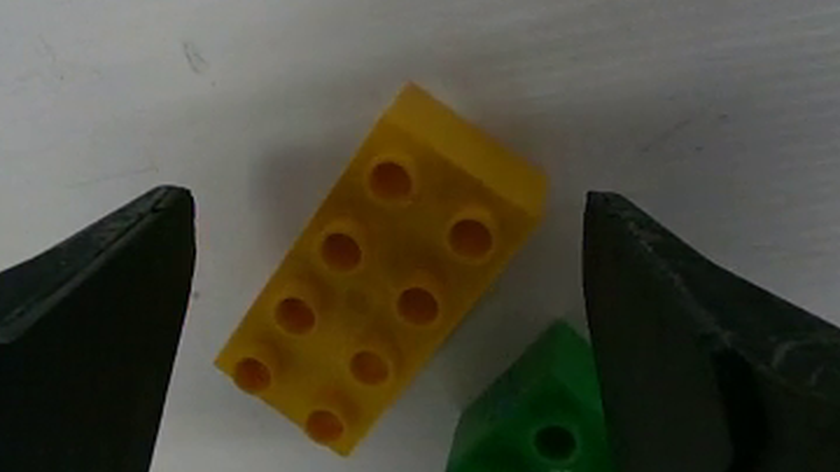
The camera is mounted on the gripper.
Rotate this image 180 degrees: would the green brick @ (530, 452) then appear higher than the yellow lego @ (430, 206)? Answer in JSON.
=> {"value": "yes"}
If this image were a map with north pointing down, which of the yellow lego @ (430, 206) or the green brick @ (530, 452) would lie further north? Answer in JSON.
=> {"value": "the green brick"}
